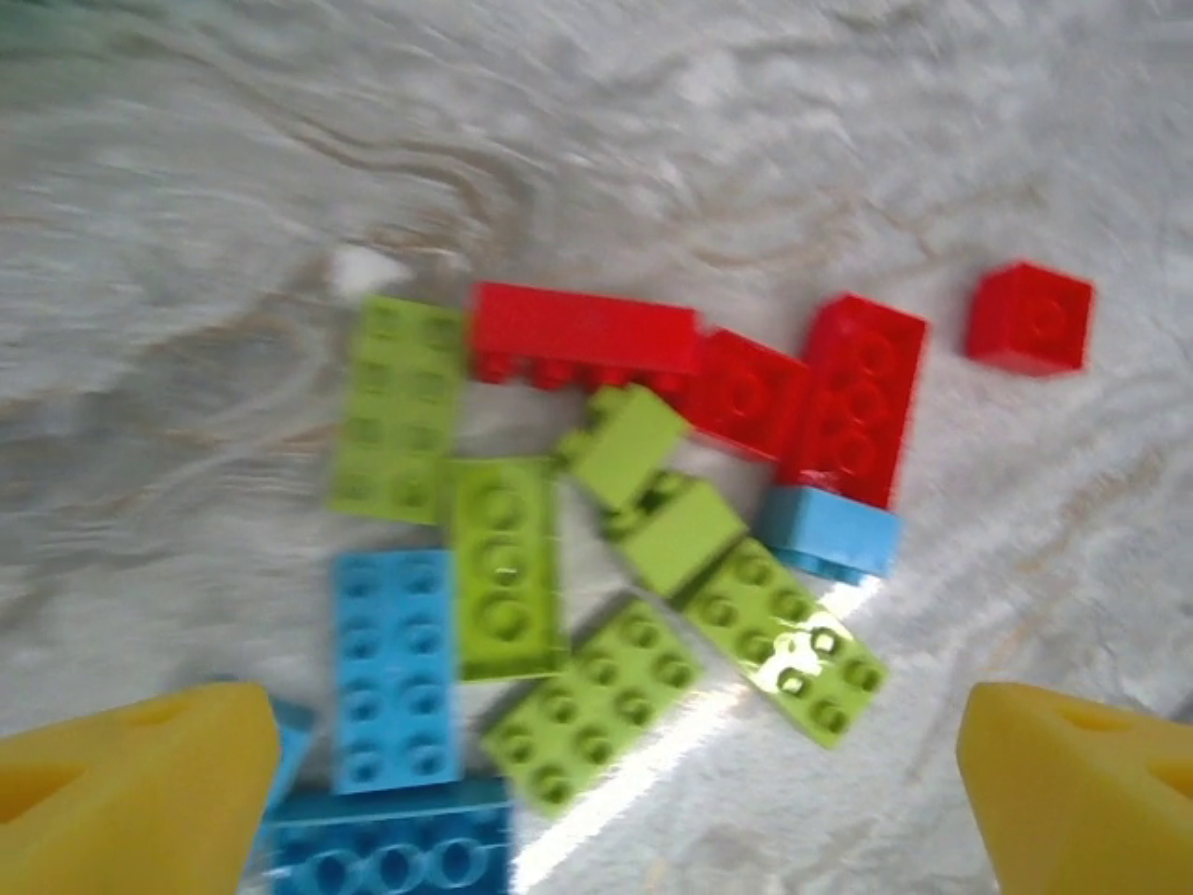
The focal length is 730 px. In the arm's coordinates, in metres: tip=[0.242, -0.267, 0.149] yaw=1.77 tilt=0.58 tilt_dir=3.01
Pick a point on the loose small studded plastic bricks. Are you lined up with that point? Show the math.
Loose small studded plastic bricks: pixel (504, 565)
Where the gripper would land: (529, 610)
Error right in the picture ≈ -0.008 m
Error up in the picture ≈ 0.013 m
Picture right, in the arm's axes = (cos(yaw), sin(yaw)) = (cos(1.77), sin(1.77)) = (-0.198, 0.980)
Picture up, in the arm's axes = (-sin(yaw), cos(yaw)) = (-0.980, -0.198)
Move = error right * picture right + error up * picture up = -0.008 * (-0.198, 0.980) + 0.013 * (-0.980, -0.198) = (-0.011, -0.010) m
New position = tip + move = (0.242, -0.267) + (-0.011, -0.010) = (0.231, -0.277) m
Length of the move = sqrt((-0.011)^2 + (-0.010)^2) = 0.015 m
Lined up (within 0.02 m)? 0.015 < 0.02, so yes
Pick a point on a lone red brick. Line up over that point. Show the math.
Lone red brick: pixel (1028, 317)
Where the gripper would land: (529, 610)
Error right in the picture ≈ 0.163 m
Error up in the picture ≈ 0.093 m
Picture right, in the arm's axes = (cos(yaw), sin(yaw)) = (cos(1.77), sin(1.77)) = (-0.198, 0.980)
Picture up, in the arm's axes = (-sin(yaw), cos(yaw)) = (-0.980, -0.198)
Move = error right * picture right + error up * picture up = 0.163 * (-0.198, 0.980) + 0.093 * (-0.980, -0.198) = (-0.123, 0.141) m
New position = tip + move = (0.242, -0.267) + (-0.123, 0.141) = (0.119, -0.126) m
Length of the move = sqrt((-0.123)^2 + 0.141^2) = 0.187 m
Lined up before the move (within 0.02 m)? 0.187 >= 0.02, so no
